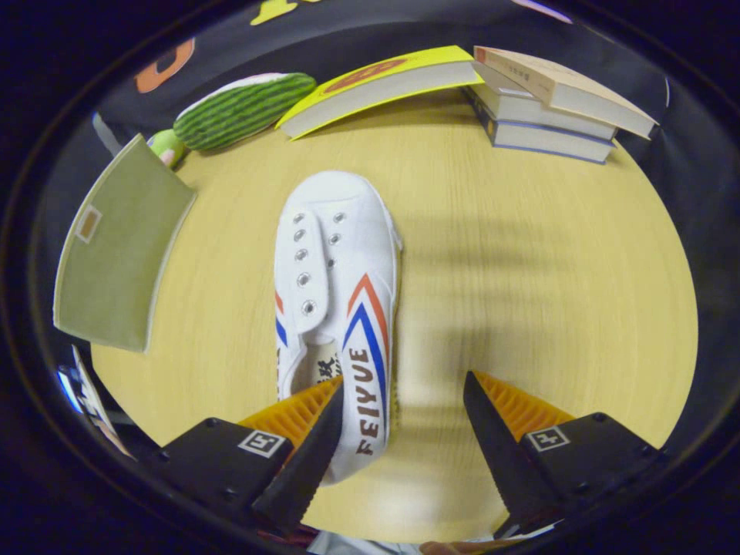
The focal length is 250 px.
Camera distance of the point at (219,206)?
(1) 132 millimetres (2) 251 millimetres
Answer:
(2)
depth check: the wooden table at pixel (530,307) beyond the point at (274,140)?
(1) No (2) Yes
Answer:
(1)
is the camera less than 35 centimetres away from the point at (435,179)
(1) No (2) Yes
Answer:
(2)
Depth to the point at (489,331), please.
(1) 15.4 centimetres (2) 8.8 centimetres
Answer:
(1)
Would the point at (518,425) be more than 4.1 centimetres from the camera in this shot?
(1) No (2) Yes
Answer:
(2)
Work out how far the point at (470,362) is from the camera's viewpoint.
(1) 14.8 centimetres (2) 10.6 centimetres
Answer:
(1)
